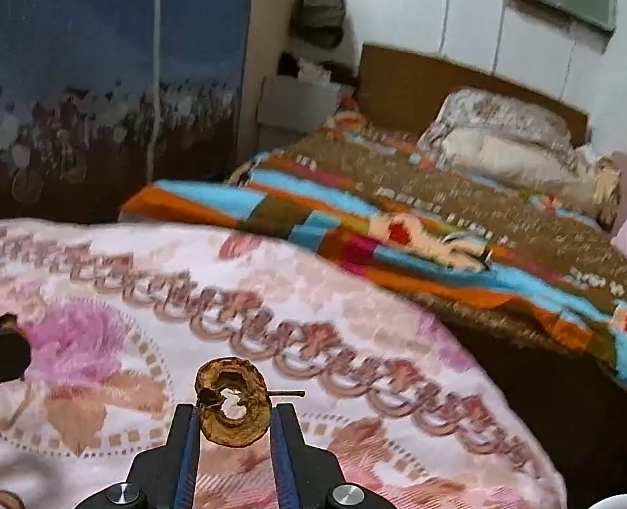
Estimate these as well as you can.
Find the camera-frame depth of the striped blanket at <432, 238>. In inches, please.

Approximately 32.4 inches.

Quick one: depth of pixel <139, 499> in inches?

Approximately 2.5 inches.

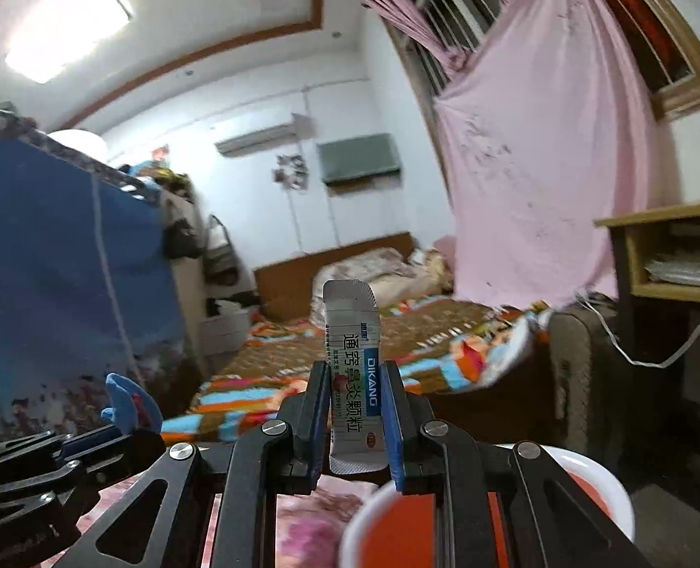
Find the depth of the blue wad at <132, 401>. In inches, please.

Approximately 3.9 inches.

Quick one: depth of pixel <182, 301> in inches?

Approximately 77.1 inches.

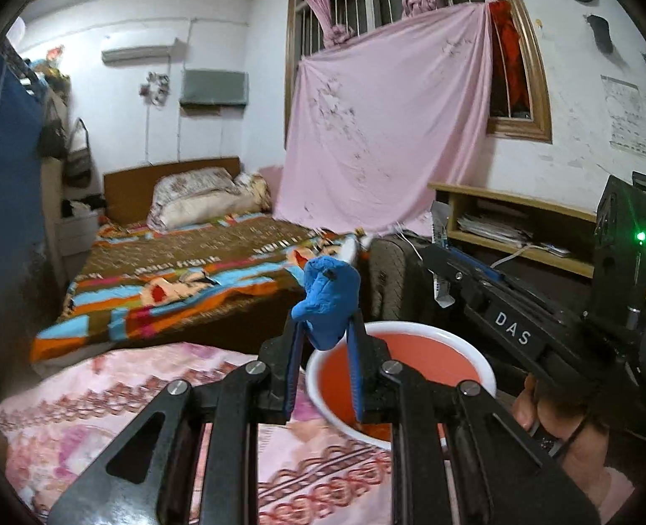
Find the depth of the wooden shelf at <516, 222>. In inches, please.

Approximately 23.2 inches.

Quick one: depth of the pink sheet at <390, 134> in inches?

Approximately 44.4 inches.

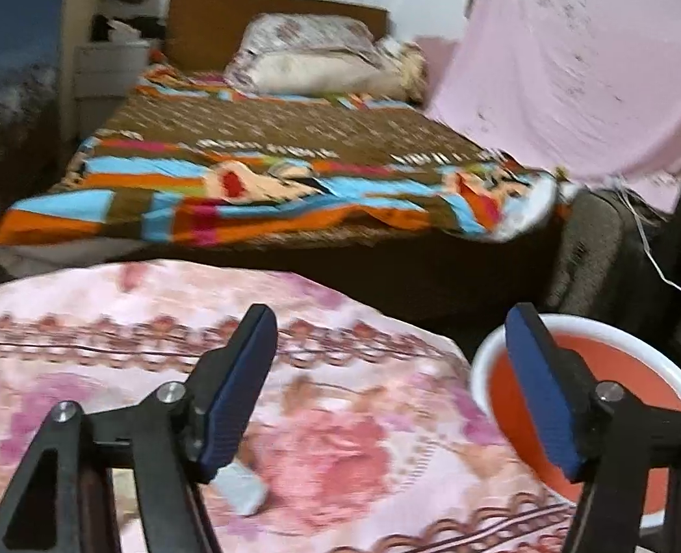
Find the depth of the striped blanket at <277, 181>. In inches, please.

Approximately 33.4 inches.

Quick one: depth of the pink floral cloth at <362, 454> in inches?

Approximately 8.2 inches.

